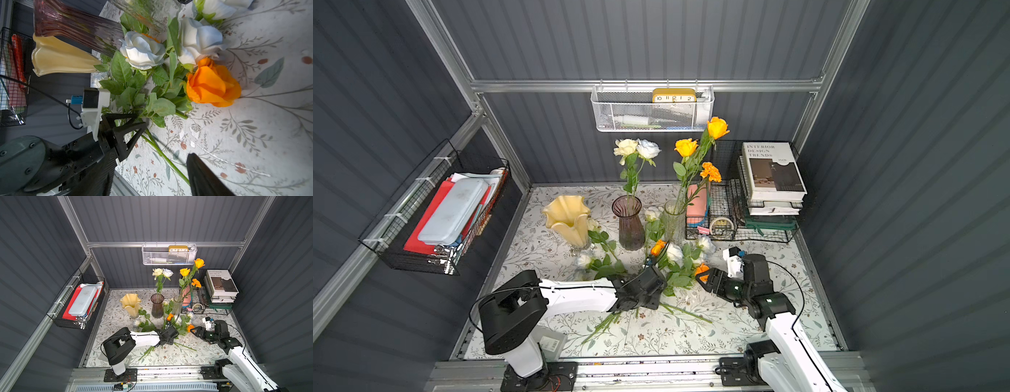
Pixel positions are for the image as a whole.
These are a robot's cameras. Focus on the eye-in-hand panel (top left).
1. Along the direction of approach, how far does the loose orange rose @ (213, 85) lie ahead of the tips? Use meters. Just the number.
0.052
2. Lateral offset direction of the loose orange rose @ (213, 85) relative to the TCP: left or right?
right
